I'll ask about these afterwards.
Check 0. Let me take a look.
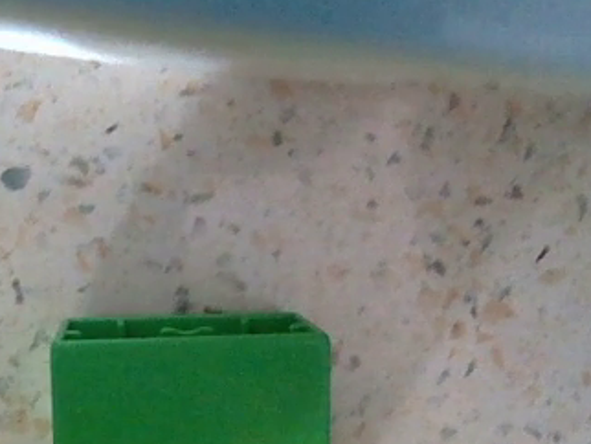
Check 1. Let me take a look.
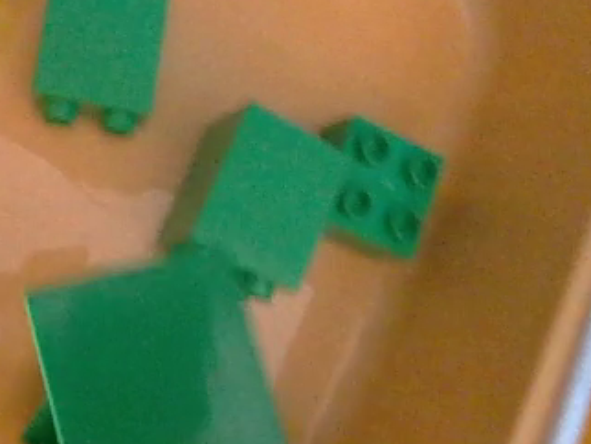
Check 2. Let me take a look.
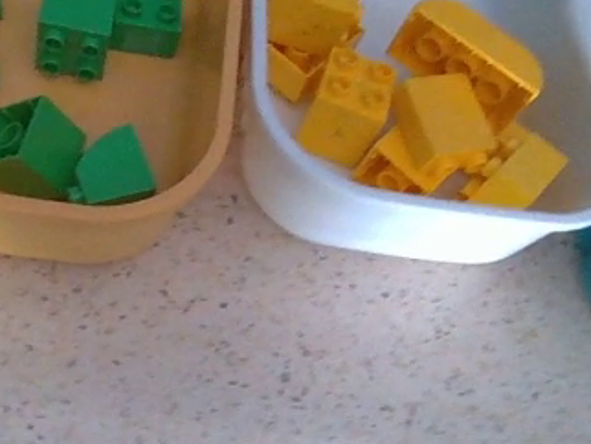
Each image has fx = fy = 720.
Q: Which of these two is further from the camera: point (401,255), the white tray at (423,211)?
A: point (401,255)
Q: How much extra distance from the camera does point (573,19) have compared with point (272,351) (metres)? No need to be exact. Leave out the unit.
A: 0.06
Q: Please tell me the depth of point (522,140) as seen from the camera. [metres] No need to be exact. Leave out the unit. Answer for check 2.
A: 0.34
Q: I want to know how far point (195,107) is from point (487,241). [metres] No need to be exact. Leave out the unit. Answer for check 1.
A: 0.09
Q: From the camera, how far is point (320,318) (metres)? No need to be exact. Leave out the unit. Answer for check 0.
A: 0.10
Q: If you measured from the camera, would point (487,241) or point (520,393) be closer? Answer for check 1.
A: point (520,393)
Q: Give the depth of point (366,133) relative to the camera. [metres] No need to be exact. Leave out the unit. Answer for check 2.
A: 0.32
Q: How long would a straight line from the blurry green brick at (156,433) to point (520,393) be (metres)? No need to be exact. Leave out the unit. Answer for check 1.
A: 0.08
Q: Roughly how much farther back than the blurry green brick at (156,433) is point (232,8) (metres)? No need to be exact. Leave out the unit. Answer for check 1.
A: 0.06
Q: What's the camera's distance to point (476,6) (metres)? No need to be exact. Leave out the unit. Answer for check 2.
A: 0.42
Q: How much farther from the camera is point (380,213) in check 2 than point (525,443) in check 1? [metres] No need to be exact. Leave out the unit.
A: 0.12
